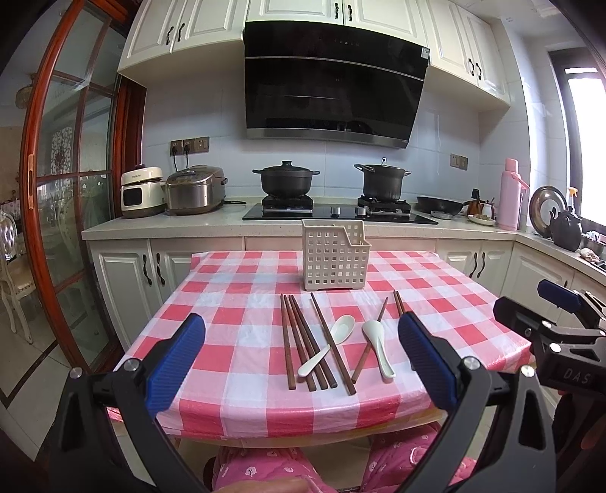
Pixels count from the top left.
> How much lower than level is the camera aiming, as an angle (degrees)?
17 deg
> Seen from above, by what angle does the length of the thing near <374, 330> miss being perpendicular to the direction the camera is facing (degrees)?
86 deg
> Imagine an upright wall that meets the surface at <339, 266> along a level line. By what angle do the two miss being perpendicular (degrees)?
89 deg
